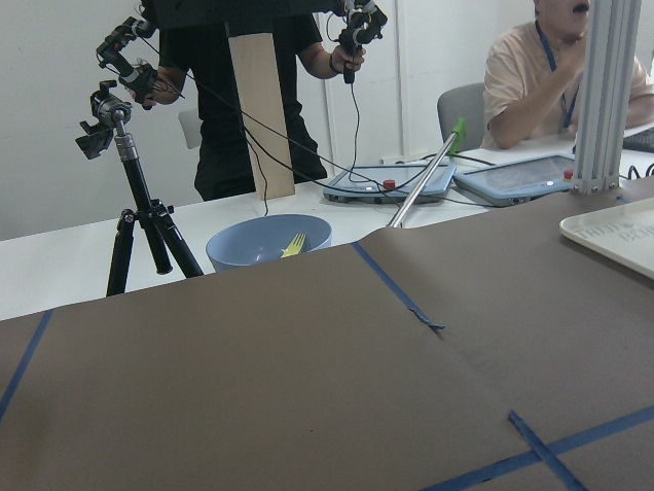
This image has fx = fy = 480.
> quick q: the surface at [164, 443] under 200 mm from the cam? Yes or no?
no
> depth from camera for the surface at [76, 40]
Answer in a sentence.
Measured from the camera, the surface at [76, 40] is 2060 mm away.
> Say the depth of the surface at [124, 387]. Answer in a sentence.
The range from the camera to the surface at [124, 387] is 439 mm.
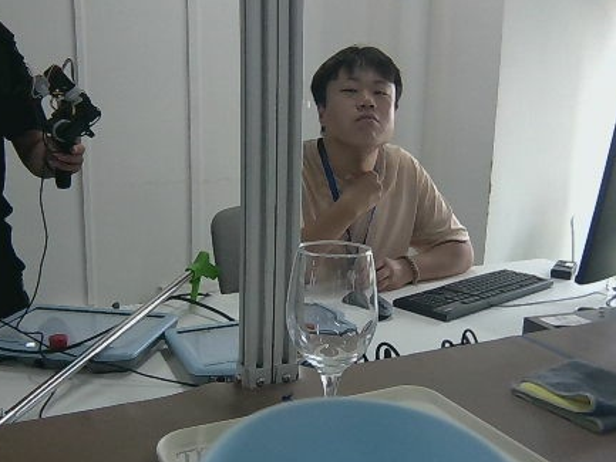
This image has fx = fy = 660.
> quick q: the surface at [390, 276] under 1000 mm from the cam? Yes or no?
no
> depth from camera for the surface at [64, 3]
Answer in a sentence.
Measured from the camera, the surface at [64, 3] is 2350 mm away.
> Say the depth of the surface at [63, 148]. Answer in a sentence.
The range from the camera to the surface at [63, 148] is 1334 mm.
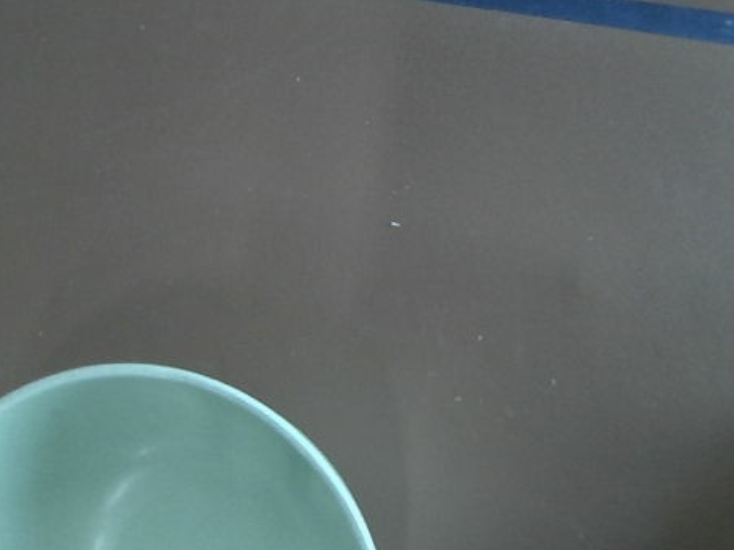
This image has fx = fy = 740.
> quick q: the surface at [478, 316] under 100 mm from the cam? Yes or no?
no
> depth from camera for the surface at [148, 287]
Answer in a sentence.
Measured from the camera, the surface at [148, 287] is 250 mm away.
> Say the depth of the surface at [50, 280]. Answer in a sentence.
The range from the camera to the surface at [50, 280] is 255 mm.
